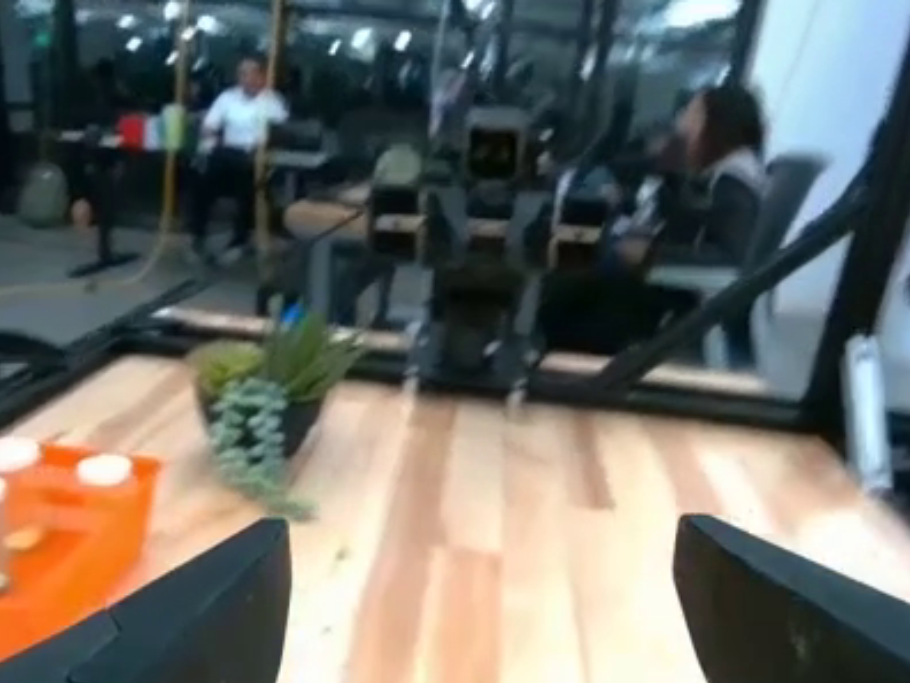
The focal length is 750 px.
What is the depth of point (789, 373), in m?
0.798
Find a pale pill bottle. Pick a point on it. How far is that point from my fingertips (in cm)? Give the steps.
Where the fingertips would meet: at (492, 551), depth ≈ 11.0 cm
Pale pill bottle: at (12, 456), depth ≈ 41.8 cm
Ahead = object depth − fingertip depth = 41.8 − 11.0 = 30.8 cm
Right of the fingertips ≈ -24.2 cm
Down from the fingertips ≈ 0.1 cm
Straight-line distance = √(ahead² + right² + down²) = √(30.8² + (-24.2)² + 0.1²) = 39.2 cm
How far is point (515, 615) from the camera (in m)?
0.435
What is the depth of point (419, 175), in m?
0.577
